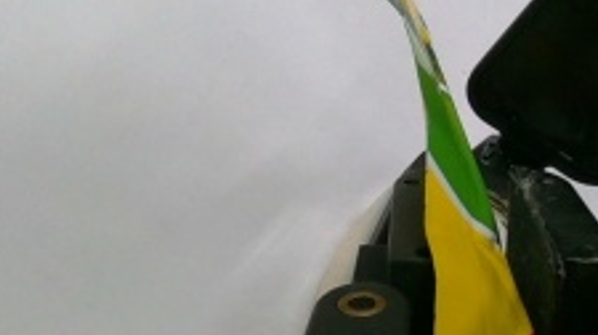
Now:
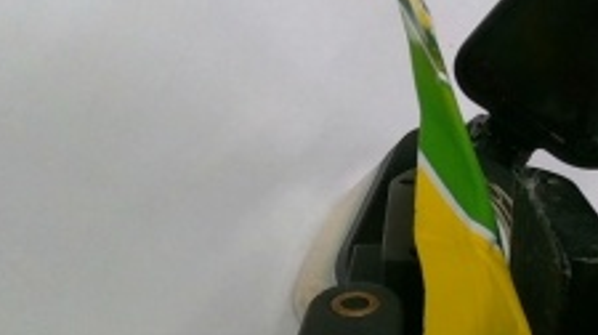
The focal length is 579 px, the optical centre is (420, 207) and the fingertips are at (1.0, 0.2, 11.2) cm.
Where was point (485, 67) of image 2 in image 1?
[496, 89]
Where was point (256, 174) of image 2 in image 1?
[277, 191]
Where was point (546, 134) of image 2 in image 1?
[555, 153]
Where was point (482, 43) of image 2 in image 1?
[492, 67]
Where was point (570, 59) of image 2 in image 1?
[576, 81]
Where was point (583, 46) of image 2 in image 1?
[588, 68]
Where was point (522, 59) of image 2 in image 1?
[530, 81]
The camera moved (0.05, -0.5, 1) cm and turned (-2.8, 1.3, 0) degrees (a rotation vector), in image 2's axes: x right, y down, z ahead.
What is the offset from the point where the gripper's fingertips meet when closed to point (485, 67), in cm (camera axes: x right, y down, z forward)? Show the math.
Same point in image 1: (496, 89)
Lens distortion: small
Corrected for the turn = (496, 89) rotated by (2.8, -1.3, 0) degrees = (483, 60)
Disparity in y = 60 - 67 = -7 px, too small to triangulate
Depth ≈ 19.7 cm
Right of the camera = (x - centre x) × depth / focal length = (485 - 420) × 19.7 / 579 = 2.2 cm
Down from the camera = (y - centre y) × depth / focal length = (67 - 207) × 19.7 / 579 = -4.8 cm
Offset = (right, down, depth) - fingertips = (2.2, -4.8, 19.7) - (1.0, 0.2, 11.2) = (1.2, -5.0, 8.5) cm
Between the fingers? no
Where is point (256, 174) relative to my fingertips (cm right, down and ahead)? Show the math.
Same point in image 1: (277, 191)
Lens distortion: small, but the shift is too small to rely on once the turn is undone
Depth ≈ 26.3 cm
Right of the camera = (x - centre x) × depth / focal length = (256 - 420) × 26.3 / 579 = -7.4 cm
Down from the camera = (y - centre y) × depth / focal length = (174 - 207) × 26.3 / 579 = -1.5 cm
Offset = (right, down, depth) - fingertips = (-7.4, -1.5, 26.3) - (1.0, 0.2, 11.2) = (-8.4, -1.7, 15.1) cm
Between the fingers? no
